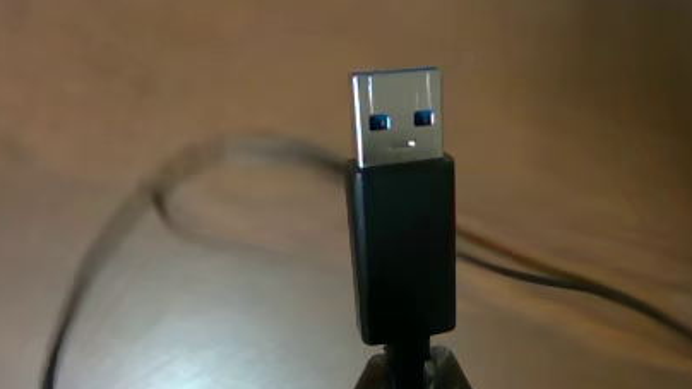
- Work out how far point x=204, y=79 is from the camera's viewpoint. I need it in cm.
- 31.7 centimeters
- How far into the scene is point x=285, y=381, counting from the camera, in cm?
- 31.0 centimeters
- How far does point x=259, y=383 sit from point x=458, y=180, in cm?
- 15.8 centimeters
- what is distance of point x=322, y=136 to the camera
I need it in cm.
- 31.3 centimeters
- Determine whether point x=458, y=180 is positioned at a distance of less than 60 centimeters from the camera. (yes/no)
- yes
- what depth is point x=247, y=297 at
I need it in cm.
- 31.3 centimeters
- Depth estimate for point x=233, y=281, please. I need it in cm.
- 31.3 centimeters
- What's the camera depth reading for point x=259, y=383, in cm?
- 31.1 centimeters
